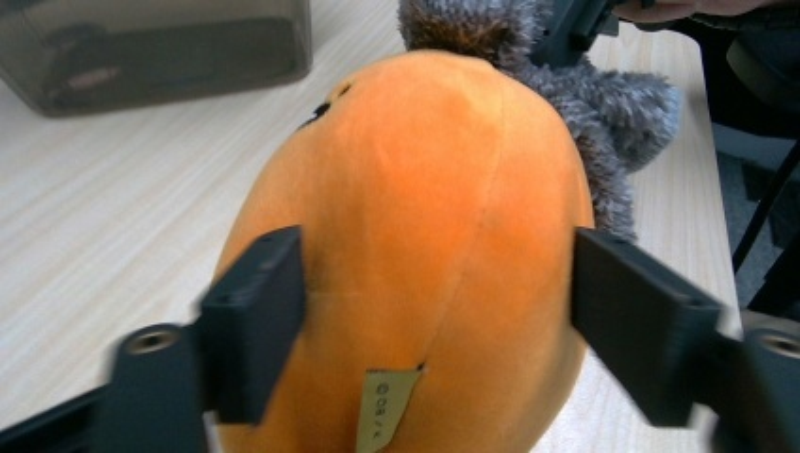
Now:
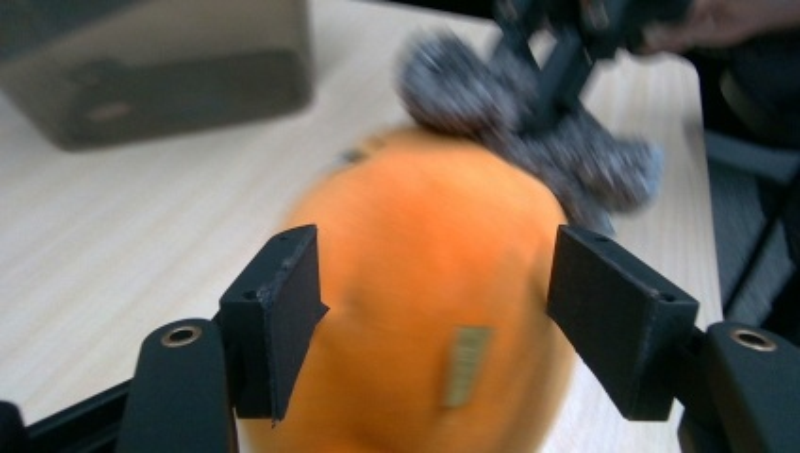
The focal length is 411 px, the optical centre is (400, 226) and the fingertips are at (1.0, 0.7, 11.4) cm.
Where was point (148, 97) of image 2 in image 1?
[136, 62]
